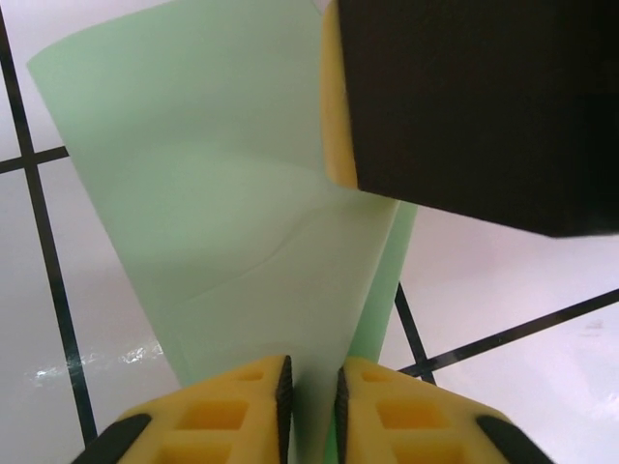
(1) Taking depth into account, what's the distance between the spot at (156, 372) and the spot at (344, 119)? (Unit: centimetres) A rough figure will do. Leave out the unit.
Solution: 9
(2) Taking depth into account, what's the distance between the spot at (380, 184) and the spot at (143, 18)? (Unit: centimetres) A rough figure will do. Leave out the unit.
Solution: 12
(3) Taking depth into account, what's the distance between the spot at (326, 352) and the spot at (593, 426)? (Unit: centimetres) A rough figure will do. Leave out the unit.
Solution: 9
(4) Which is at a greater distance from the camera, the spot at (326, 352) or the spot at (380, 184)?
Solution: spot at (326, 352)
